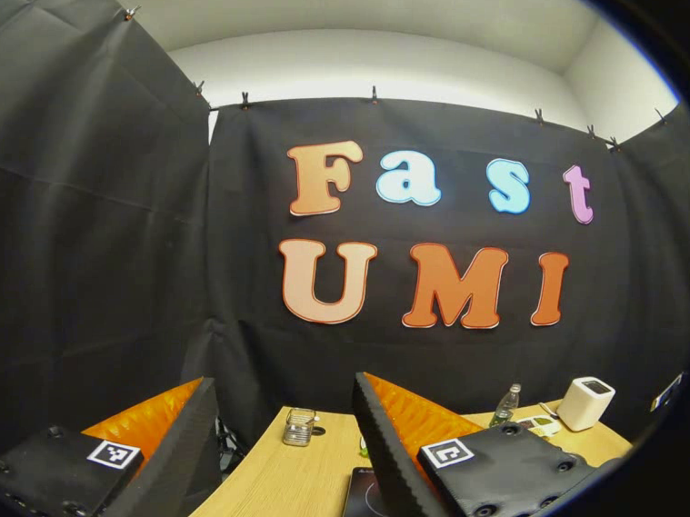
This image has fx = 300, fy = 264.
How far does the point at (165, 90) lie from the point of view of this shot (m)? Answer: 0.608 m
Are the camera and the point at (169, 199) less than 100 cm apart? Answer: yes
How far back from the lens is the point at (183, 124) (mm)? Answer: 728 mm
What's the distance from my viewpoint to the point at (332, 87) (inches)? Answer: 41.5 in
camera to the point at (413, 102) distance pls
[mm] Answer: 982 mm
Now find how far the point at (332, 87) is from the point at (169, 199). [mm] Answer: 872 mm
